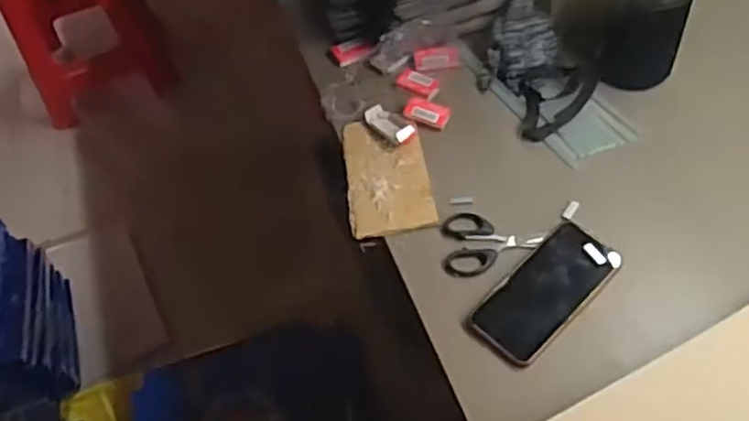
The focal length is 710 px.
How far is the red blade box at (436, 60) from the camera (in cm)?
93.6
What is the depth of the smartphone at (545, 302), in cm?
72.0
